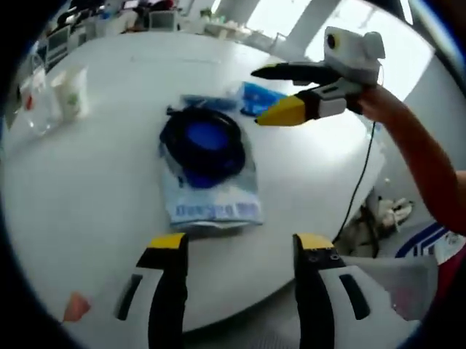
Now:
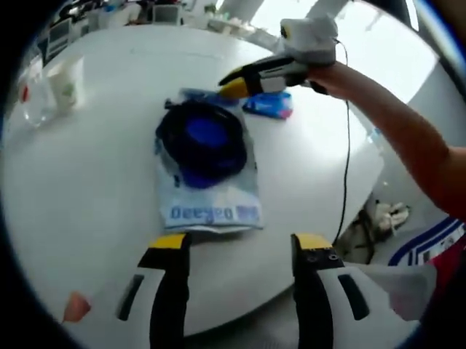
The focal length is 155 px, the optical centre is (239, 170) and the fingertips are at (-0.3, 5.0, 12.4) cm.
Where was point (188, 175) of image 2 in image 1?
[191, 176]
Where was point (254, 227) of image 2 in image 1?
[254, 222]
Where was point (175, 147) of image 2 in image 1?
[177, 151]
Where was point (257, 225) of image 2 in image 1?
[257, 220]
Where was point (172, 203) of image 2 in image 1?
[176, 201]
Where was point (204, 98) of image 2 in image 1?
[203, 104]
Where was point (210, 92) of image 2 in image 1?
[209, 98]
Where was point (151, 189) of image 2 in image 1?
[156, 189]
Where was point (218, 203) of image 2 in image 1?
[219, 201]
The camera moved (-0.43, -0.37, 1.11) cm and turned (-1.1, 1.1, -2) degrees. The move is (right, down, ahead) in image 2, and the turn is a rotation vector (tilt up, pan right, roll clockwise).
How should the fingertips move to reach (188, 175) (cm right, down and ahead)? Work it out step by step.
Same point in image 1: (191, 176)
Lens distortion: small
Without the rotation = (191, 176) rotated by (1.1, -1.1, 2) degrees = (188, 171)
Shift in y = 171 - 175 = -4 px, too small to triangulate
Depth by eye ≈ 15.5 cm
Right of the camera ≈ -5.3 cm
Down from the camera ≈ 0.5 cm
From the fingertips = (right, down, depth) - fingertips = (-5.3, 0.5, 15.5) - (-0.3, 5.0, 12.4) = (-5.0, -4.5, 3.1) cm
Between the fingers? no
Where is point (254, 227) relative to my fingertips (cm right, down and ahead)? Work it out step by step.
Same point in image 1: (254, 222)
Lens distortion: small
Without the rotation = (254, 222) rotated by (1.1, -1.1, 2) degrees = (249, 219)
Shift in y = 219 - 227 = -8 px, too small to triangulate
Depth by eye ≈ 14.8 cm
Right of the camera ≈ 1.5 cm
Down from the camera ≈ 5.7 cm
From the fingertips = (right, down, depth) - fingertips = (1.5, 5.7, 14.8) - (-0.3, 5.0, 12.4) = (1.8, 0.7, 2.4) cm
Between the fingers? no
